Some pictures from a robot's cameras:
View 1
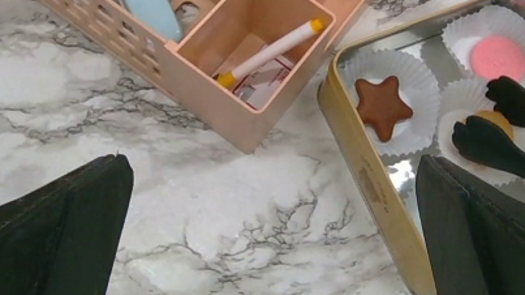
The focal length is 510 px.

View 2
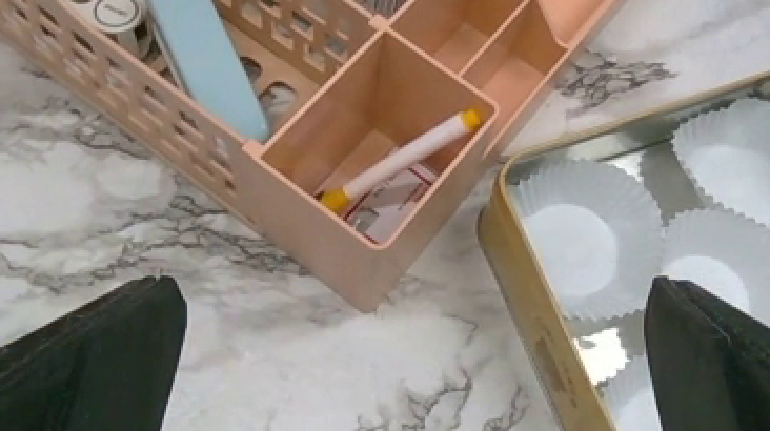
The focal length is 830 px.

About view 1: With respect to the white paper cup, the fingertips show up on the left side of the frame.
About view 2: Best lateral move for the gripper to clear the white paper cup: left.
